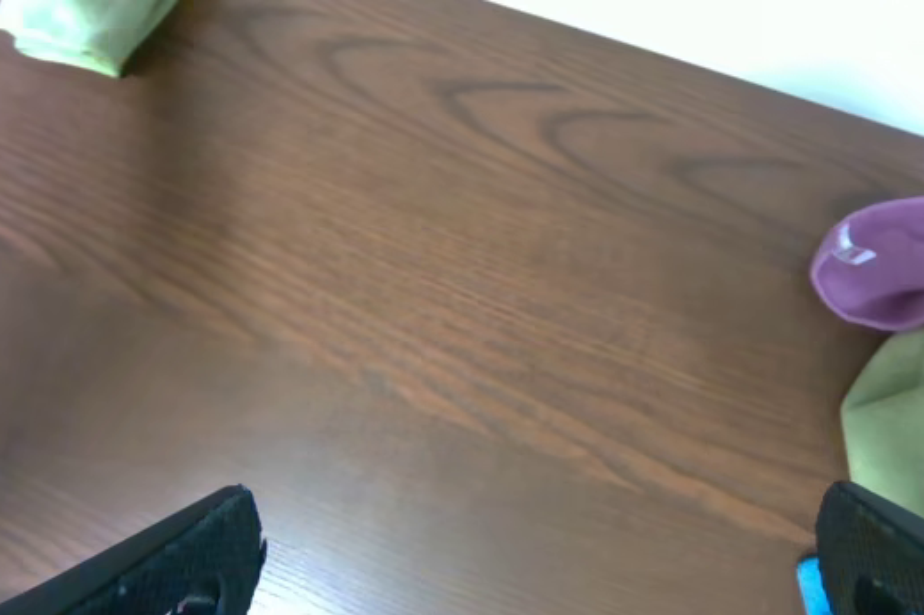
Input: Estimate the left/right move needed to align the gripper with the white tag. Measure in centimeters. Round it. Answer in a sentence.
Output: It's 23 centimetres to the right.
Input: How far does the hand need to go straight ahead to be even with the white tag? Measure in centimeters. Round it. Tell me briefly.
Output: Roughly 33 centimetres ahead of the tips.
